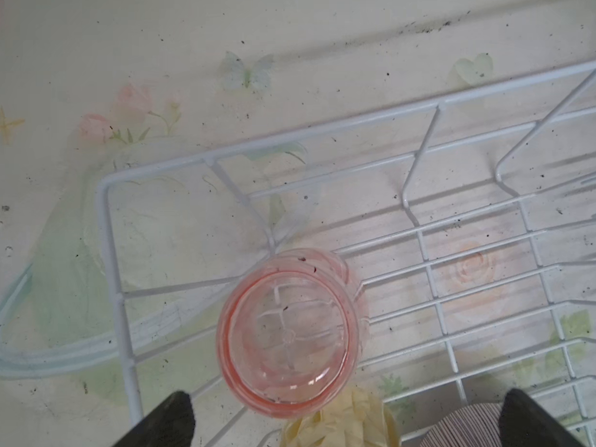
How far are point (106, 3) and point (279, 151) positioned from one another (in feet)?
0.624

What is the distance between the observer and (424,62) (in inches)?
10.53

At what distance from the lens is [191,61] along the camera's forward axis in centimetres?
29.0

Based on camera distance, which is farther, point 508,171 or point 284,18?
point 284,18

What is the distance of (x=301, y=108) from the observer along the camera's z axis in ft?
0.900

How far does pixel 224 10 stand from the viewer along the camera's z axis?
0.293m

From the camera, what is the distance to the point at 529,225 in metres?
0.239

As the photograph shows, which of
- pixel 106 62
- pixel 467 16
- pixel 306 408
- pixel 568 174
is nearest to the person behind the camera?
pixel 306 408

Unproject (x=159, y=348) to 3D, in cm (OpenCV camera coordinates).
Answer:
(-9.9, 8.6, 26.0)

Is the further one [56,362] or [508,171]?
[56,362]

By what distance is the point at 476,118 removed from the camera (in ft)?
0.841

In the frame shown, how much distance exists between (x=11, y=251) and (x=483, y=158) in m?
0.376

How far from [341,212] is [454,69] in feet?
0.501

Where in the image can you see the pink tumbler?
(288, 329)

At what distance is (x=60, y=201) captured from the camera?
0.938ft

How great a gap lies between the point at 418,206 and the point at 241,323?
0.170 meters

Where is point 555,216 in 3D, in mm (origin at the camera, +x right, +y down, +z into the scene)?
(212, -5, 238)

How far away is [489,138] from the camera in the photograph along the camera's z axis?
239mm
